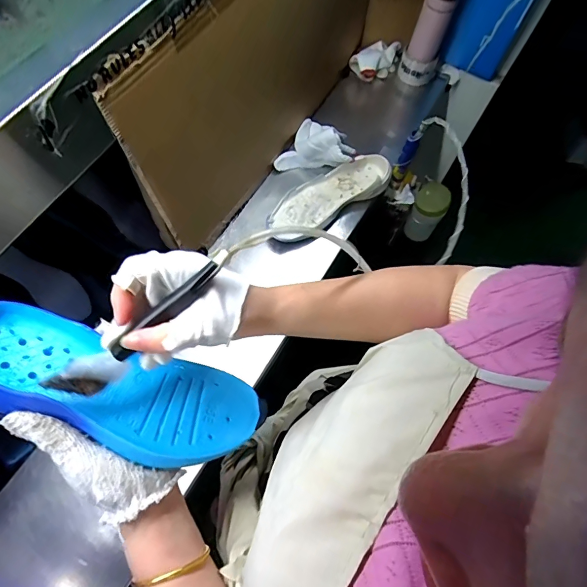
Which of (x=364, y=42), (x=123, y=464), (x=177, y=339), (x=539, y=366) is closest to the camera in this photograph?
(x=539, y=366)

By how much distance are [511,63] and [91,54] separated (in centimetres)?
101.9

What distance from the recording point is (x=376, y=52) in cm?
95.0

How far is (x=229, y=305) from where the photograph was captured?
29.4 centimetres

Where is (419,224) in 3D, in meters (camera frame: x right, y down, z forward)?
(0.294, -0.161, 0.917)

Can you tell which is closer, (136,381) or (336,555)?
(336,555)

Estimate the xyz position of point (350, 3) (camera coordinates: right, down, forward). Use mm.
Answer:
(117, -598, 810)

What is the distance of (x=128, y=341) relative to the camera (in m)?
0.277

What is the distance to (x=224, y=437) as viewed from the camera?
34.4 cm

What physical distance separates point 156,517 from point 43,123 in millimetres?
351

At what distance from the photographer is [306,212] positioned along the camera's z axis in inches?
30.46

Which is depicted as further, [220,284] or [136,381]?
[136,381]

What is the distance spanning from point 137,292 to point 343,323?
0.169 m

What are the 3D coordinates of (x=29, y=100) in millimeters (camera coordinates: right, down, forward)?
(-224, -163, 333)

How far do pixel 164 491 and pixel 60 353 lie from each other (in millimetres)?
141

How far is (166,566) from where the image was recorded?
0.301 m

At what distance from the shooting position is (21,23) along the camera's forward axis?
37.2 cm

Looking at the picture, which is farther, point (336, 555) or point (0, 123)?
point (0, 123)

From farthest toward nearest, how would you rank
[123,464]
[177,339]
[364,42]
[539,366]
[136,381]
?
[364,42], [136,381], [123,464], [177,339], [539,366]

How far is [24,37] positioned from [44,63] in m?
0.045

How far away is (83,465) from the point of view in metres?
0.292

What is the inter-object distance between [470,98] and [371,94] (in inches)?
10.19

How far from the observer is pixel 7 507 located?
1.965 ft
